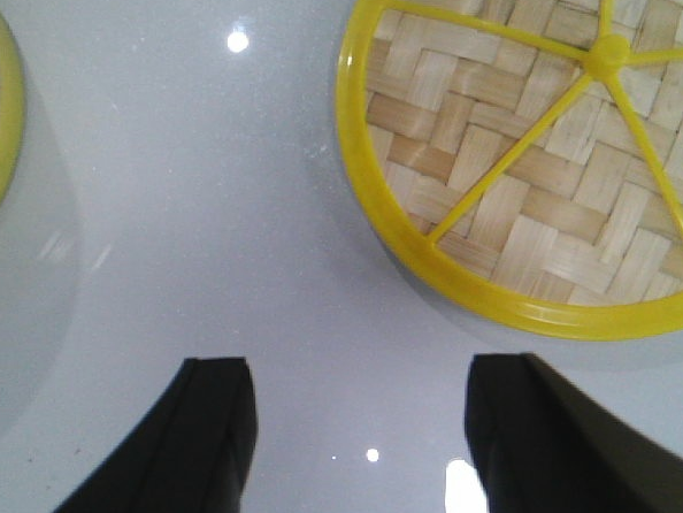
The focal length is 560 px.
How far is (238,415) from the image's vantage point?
0.316 ft

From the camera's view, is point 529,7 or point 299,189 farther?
point 299,189

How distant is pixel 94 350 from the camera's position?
10.74 inches

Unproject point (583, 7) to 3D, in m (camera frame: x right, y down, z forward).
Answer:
(0.100, -0.103, 0.233)

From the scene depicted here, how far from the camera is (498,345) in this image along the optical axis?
25.7 cm

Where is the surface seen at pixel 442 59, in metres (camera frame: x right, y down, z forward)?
(0.044, -0.085, 0.244)

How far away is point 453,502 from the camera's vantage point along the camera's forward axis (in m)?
0.250

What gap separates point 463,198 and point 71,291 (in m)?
0.191

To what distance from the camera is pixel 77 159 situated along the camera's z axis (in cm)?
28.6

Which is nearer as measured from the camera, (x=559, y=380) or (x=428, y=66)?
(x=559, y=380)

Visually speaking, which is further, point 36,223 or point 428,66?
point 36,223

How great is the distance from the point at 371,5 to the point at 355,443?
0.200 metres

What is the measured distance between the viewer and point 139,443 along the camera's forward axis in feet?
0.277

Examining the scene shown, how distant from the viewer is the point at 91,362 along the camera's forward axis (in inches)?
10.72

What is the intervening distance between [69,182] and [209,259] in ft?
0.271

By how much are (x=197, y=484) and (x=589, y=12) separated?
23.6 cm

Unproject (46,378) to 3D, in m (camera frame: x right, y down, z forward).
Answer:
(-0.140, 0.058, 0.273)

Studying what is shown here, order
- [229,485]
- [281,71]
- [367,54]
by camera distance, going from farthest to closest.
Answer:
[281,71], [367,54], [229,485]

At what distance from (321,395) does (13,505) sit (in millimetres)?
151

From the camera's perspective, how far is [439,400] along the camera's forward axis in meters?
0.256

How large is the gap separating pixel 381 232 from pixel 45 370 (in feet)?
0.566

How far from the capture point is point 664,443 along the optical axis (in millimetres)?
246

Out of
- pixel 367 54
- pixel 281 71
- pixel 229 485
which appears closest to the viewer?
pixel 229 485
